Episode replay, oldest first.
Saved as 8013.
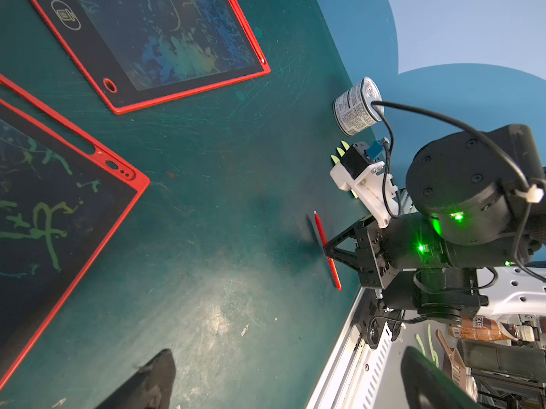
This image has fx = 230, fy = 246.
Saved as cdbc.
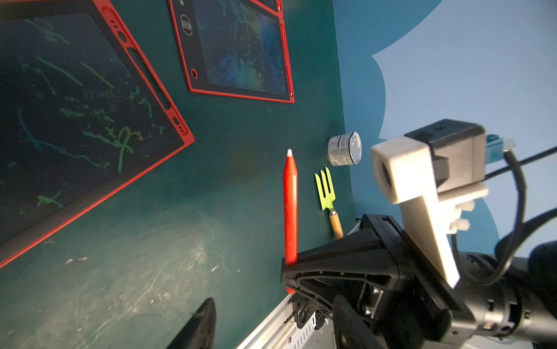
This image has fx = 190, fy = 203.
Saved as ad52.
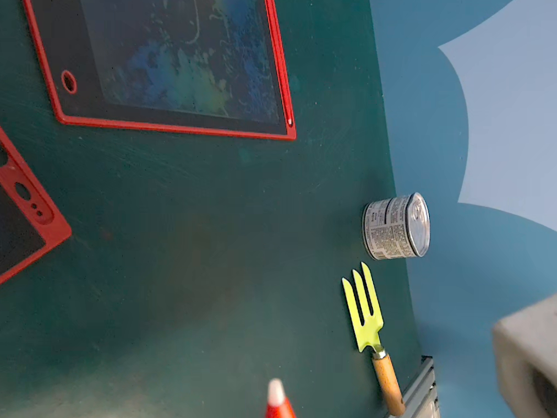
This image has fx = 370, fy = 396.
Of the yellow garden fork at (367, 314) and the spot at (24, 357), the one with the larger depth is the yellow garden fork at (367, 314).
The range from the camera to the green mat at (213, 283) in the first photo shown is 9 in.
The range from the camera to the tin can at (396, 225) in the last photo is 17 in.
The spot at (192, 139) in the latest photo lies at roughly 11 in from the camera.
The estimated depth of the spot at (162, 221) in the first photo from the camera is 8 in.
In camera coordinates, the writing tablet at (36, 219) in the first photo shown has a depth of 6 in.
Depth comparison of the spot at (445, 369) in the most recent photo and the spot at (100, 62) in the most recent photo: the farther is the spot at (445, 369) in the most recent photo.
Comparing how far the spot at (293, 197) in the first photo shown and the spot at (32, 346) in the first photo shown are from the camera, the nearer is the spot at (32, 346) in the first photo shown.
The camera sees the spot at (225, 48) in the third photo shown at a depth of 13 in.
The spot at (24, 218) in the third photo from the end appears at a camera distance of 6 in.
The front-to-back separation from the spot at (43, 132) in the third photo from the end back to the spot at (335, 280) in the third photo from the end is 6 in.
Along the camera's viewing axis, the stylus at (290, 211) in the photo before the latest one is 5 in out.
